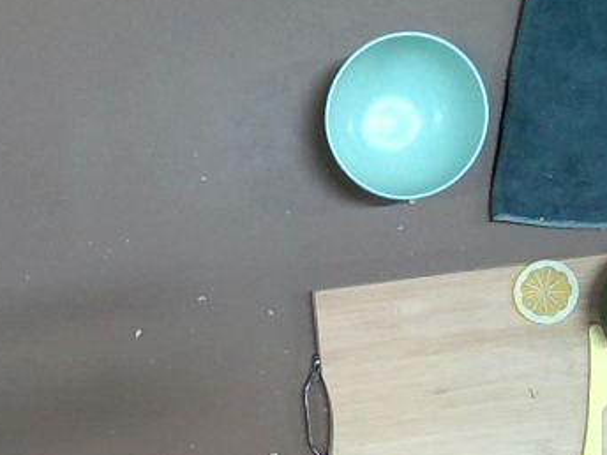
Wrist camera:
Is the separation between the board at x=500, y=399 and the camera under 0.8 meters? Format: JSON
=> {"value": true}
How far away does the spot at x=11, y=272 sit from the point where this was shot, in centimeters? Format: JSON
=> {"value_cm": 58.3}
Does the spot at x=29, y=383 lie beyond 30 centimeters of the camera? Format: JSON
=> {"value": true}
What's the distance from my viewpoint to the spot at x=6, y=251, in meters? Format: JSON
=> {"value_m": 0.581}
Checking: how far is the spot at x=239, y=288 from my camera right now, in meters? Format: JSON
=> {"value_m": 0.613}
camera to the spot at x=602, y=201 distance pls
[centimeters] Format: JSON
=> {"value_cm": 65.2}
